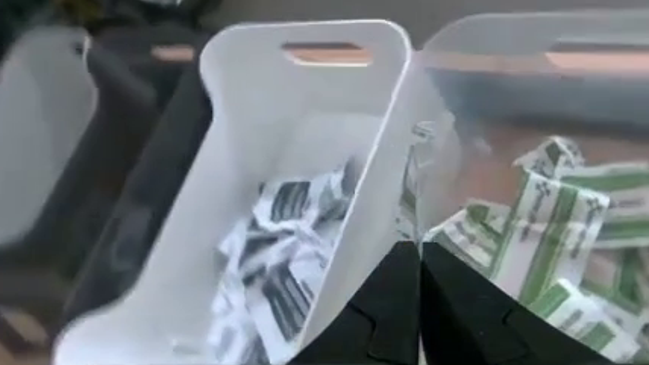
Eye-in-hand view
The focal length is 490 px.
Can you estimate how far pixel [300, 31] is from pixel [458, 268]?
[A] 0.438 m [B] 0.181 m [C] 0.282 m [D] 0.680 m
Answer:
[B] 0.181 m
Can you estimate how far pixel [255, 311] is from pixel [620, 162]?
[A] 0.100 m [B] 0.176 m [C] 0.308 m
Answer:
[B] 0.176 m
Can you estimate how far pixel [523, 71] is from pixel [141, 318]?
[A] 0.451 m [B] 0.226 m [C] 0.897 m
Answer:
[B] 0.226 m
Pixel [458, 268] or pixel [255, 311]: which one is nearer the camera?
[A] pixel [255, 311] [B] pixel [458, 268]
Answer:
[B] pixel [458, 268]
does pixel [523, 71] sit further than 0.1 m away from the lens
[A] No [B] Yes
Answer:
[B] Yes
